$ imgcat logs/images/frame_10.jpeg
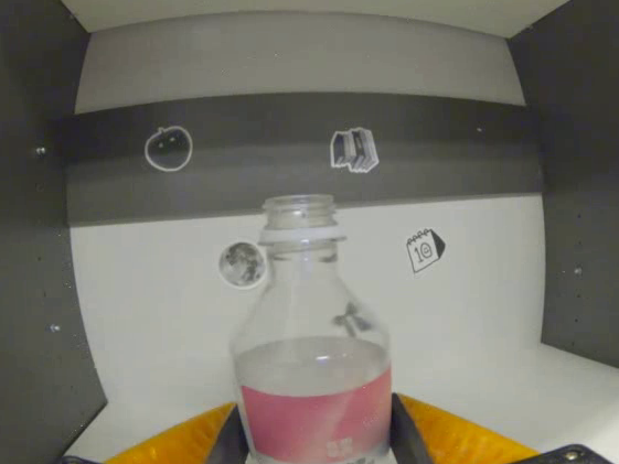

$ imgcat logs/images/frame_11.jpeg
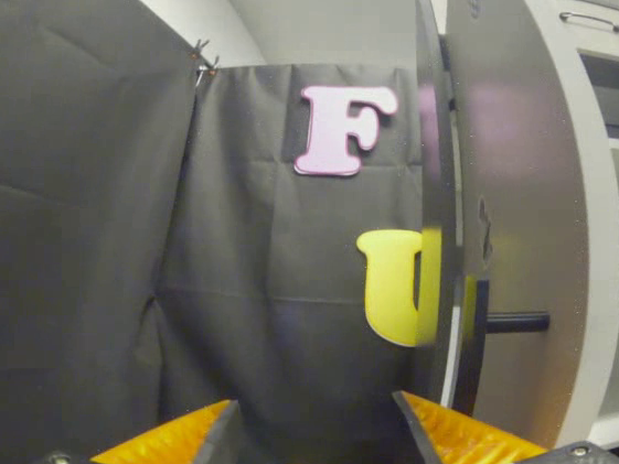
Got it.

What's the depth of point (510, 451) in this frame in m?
0.084
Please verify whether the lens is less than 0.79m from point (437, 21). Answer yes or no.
Yes
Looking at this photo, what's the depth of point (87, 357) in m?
0.679
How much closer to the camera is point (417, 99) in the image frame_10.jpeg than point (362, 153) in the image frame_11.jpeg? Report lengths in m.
0.643
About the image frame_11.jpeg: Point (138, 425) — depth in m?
0.766
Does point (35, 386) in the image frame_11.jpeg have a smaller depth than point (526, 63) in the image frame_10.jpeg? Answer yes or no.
No
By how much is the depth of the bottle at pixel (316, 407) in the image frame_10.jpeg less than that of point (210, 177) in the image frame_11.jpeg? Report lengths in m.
0.912
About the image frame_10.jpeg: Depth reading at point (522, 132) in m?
0.356
